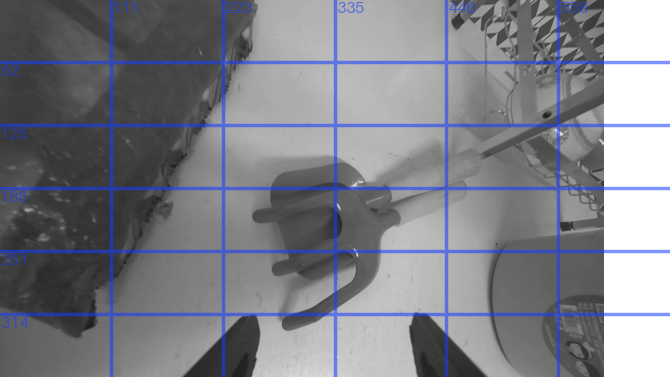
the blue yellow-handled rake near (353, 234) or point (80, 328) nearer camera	point (80, 328)
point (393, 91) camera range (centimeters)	25
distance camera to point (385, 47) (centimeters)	26
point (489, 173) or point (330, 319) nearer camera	point (330, 319)
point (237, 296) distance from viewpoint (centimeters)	14
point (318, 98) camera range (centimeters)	20
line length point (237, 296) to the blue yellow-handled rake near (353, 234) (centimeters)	9
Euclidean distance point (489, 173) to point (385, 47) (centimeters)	22
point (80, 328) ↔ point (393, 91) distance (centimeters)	30
